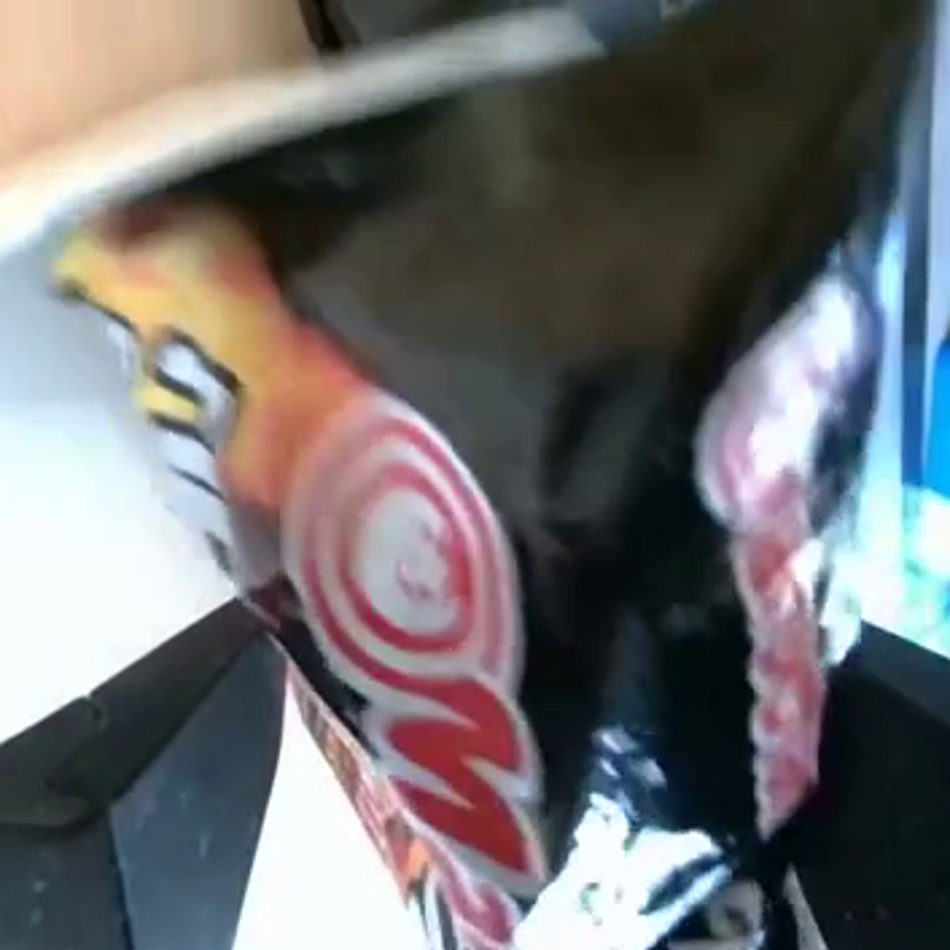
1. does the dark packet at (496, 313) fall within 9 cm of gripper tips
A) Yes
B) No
A) Yes
